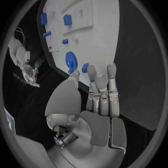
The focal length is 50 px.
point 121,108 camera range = 14.8 centimetres.
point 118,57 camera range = 8.2 centimetres.
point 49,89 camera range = 67.1 centimetres.
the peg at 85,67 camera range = 12.7 centimetres.
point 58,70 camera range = 33.5 centimetres.
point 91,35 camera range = 8.4 centimetres.
